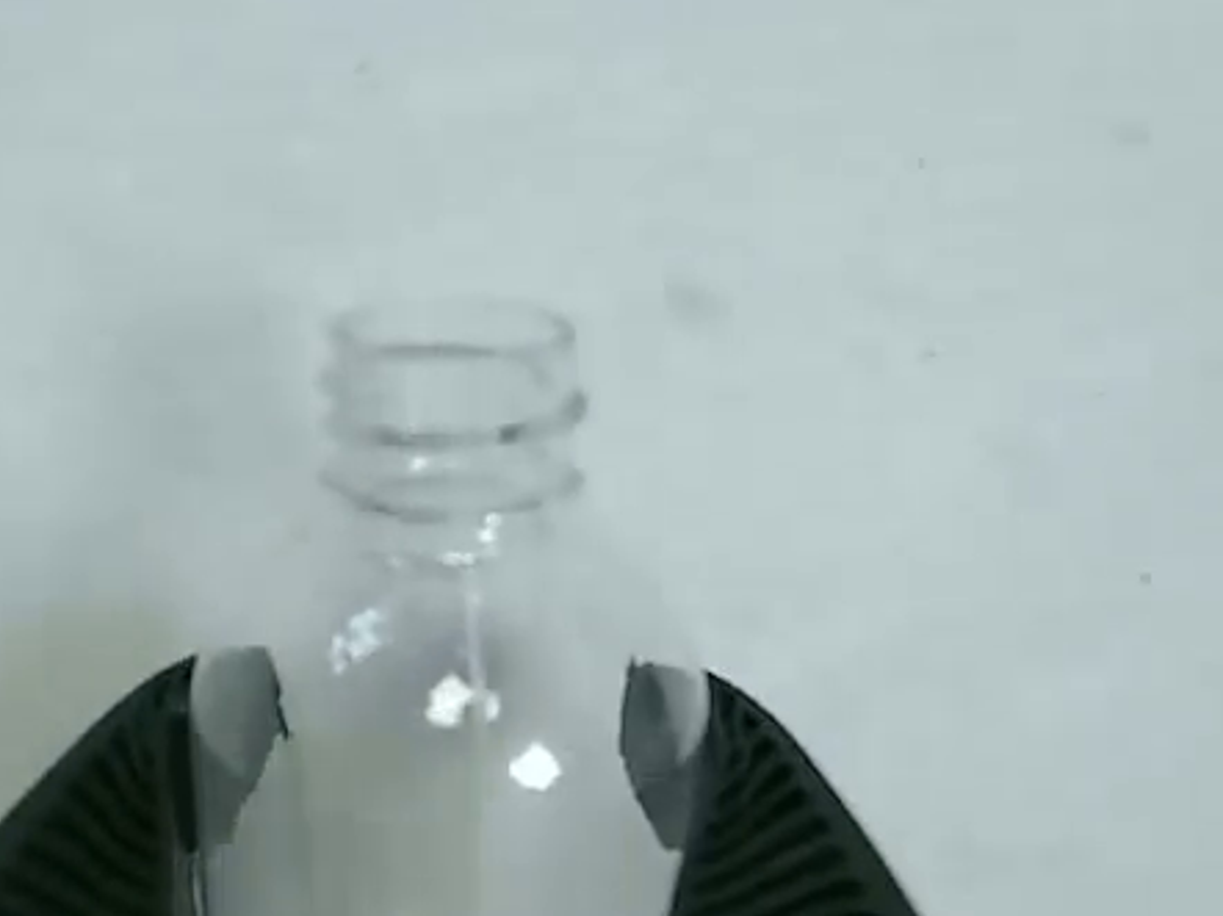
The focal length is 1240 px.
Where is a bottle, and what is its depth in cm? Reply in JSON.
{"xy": [452, 751], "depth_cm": 13.6}
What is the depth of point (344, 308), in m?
0.136
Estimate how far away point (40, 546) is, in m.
0.136
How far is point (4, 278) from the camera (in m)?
0.132
